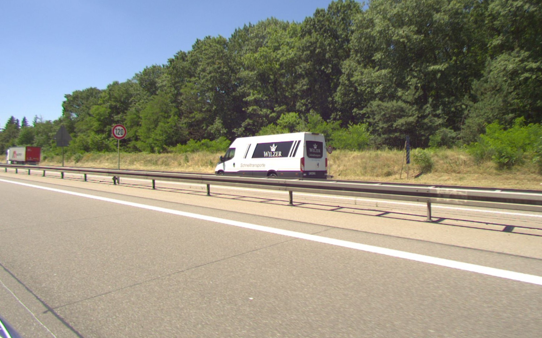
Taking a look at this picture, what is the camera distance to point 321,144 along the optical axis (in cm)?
1571

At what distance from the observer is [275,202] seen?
11298mm

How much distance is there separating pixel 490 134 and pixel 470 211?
23.5 meters

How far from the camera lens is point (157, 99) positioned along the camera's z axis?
239ft

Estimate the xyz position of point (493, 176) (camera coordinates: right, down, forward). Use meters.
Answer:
(15.39, 0.54, 24.23)

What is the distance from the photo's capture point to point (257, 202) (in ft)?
37.3

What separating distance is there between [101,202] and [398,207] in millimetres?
9203

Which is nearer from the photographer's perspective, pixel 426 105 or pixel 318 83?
pixel 426 105

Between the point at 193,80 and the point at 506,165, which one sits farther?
the point at 193,80

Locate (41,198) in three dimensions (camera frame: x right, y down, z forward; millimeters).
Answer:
(-8036, 1008, 13171)

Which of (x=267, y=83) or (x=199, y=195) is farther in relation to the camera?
(x=267, y=83)

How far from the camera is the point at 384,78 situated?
43021 mm

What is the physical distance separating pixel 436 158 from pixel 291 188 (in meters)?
22.5

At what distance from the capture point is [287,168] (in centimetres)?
1705

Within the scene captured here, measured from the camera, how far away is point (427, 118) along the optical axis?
43678mm

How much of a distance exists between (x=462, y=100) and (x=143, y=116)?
209 ft

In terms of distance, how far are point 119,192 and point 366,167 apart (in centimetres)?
1036

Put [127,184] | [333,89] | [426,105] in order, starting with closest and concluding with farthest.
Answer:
[127,184]
[426,105]
[333,89]

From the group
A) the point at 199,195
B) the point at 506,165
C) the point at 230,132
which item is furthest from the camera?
the point at 230,132

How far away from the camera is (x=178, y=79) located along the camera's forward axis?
73992 mm

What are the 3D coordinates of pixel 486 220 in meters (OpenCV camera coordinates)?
(4.67, 1.09, 7.65)

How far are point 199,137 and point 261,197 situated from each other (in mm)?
61664

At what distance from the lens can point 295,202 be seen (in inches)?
444
